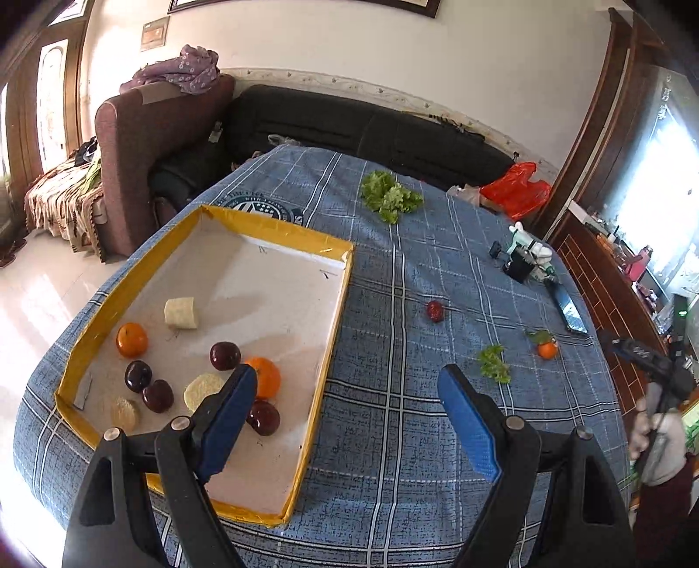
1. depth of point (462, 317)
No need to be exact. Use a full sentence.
The depth of point (462, 317) is 35 cm.
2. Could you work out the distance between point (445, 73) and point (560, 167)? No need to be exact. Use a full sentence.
The vector from point (445, 73) to point (560, 167) has a length of 107 cm.
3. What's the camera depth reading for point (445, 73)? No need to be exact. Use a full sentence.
The range from the camera to point (445, 73) is 115 cm.
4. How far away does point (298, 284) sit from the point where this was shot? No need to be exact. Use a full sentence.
The estimated depth of point (298, 284) from the camera is 33 cm.
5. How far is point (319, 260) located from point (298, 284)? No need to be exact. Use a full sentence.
The distance of point (319, 260) from point (298, 284) is about 5 cm.
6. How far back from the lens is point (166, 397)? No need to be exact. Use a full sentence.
Point (166, 397) appears at a camera distance of 18 cm.
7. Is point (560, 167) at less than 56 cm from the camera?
no
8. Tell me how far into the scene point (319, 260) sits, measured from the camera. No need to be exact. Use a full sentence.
The image puts point (319, 260) at a depth of 36 cm.
